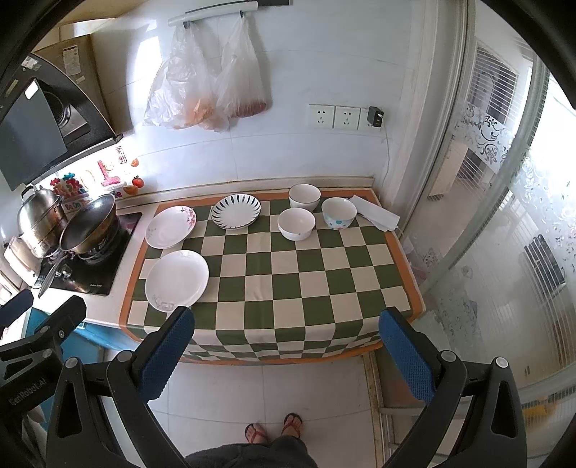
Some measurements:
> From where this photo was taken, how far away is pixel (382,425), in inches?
About 33.8 inches.
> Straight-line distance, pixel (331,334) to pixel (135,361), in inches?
About 21.4 inches.
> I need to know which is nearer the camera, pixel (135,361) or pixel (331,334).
Pixel (135,361).
